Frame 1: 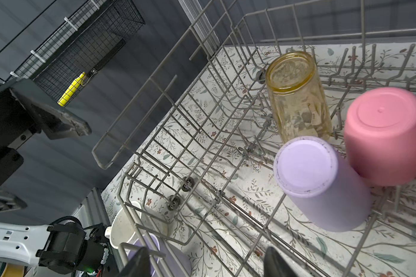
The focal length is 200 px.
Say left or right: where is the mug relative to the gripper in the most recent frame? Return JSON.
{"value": "right"}
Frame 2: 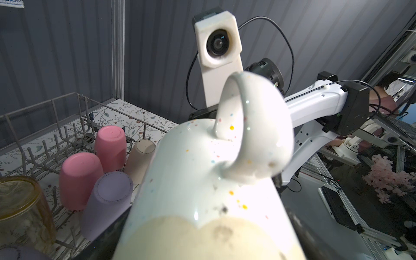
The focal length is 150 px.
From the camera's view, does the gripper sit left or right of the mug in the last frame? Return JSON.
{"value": "right"}
